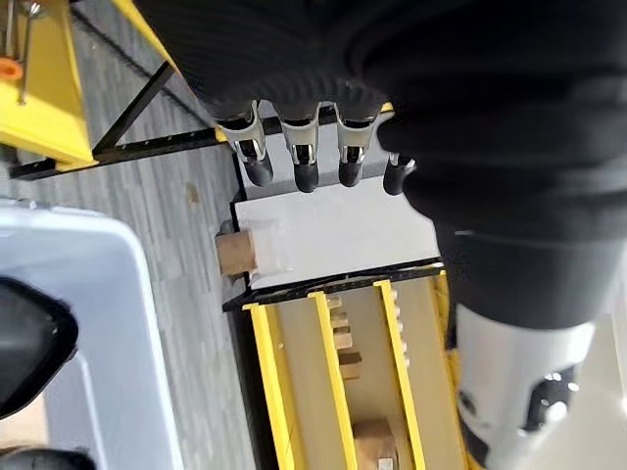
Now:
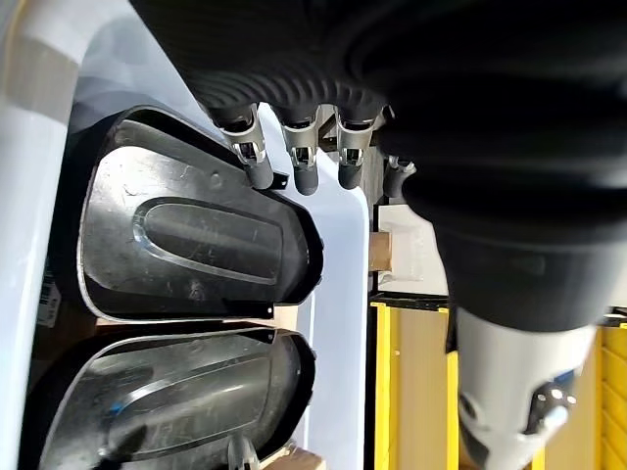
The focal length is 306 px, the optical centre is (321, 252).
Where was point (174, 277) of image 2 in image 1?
out of view
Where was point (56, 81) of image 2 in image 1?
out of view
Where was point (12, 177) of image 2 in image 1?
out of view
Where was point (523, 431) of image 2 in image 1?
on the gripper
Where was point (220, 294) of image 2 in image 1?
out of view
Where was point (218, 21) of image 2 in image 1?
on the gripper
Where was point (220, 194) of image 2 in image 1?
out of view
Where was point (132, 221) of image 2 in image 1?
out of view
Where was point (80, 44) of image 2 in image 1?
out of view
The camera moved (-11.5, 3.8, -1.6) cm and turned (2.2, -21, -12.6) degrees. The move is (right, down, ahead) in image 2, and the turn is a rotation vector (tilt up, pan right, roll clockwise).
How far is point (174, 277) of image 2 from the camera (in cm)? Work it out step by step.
Match in image 1: out of view, so can't triangulate
Depth by eye ~ 28.8 cm
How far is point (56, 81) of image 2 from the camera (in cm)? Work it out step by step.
Match in image 1: out of view, so can't triangulate
Depth by eye ~ 14.1 cm
